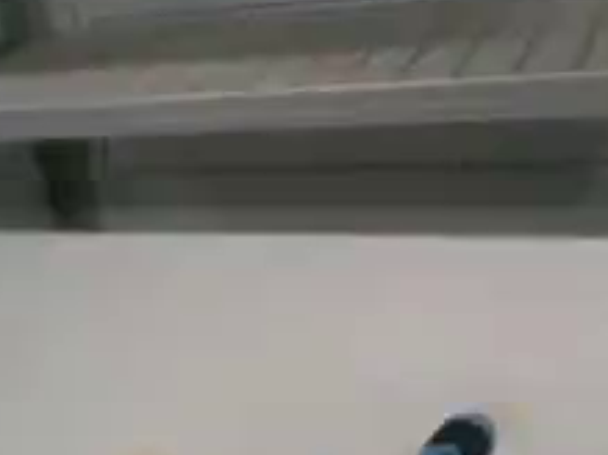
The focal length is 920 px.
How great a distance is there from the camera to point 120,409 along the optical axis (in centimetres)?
34.5

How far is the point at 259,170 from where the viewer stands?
1370 mm

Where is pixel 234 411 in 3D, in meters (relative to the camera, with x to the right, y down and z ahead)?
(-0.024, 0.066, 0.327)

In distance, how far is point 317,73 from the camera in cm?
98.6

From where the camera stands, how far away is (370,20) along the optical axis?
1.13 m

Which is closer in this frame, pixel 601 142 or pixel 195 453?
pixel 195 453

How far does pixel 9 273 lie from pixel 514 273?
0.855 ft

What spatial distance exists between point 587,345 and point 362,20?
86.7 centimetres

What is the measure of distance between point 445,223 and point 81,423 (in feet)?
3.22

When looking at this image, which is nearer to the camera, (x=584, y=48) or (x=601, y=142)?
(x=584, y=48)

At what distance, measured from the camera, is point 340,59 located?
101.1 cm

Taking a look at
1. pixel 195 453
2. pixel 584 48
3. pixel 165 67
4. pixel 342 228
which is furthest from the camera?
pixel 342 228

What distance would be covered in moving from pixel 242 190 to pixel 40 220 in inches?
13.50

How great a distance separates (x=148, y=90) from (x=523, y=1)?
0.45 meters

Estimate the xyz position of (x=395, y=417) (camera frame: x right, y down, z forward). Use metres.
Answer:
(0.031, 0.064, 0.303)

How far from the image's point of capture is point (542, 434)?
279 millimetres

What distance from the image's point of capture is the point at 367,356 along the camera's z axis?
0.34 meters

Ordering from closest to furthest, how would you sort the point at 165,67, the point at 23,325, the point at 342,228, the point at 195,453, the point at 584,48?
the point at 195,453
the point at 23,325
the point at 584,48
the point at 165,67
the point at 342,228

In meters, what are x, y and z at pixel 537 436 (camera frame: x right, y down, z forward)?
(0.073, 0.066, 0.278)

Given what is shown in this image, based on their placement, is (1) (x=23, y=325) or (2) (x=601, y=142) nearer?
(1) (x=23, y=325)

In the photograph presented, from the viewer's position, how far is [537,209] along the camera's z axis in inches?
48.07

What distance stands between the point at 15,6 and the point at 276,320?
1174 millimetres

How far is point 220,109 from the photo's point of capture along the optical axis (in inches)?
37.73
